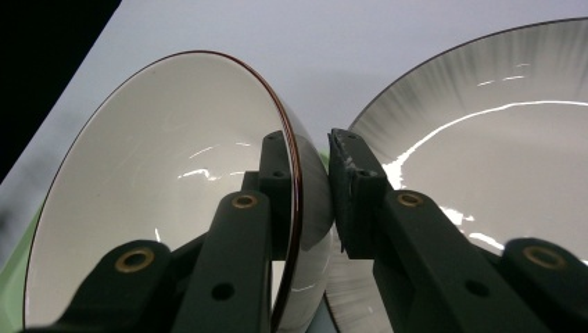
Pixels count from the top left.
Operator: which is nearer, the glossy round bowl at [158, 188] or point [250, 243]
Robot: point [250, 243]
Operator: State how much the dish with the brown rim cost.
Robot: Can't tell from the photo.
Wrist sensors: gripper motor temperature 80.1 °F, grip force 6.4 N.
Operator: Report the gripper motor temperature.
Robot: The gripper motor temperature is 80.1 °F.
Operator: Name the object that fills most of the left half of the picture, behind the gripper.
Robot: A cream bowl.
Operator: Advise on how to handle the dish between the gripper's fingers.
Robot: Grip gently; it may chip.
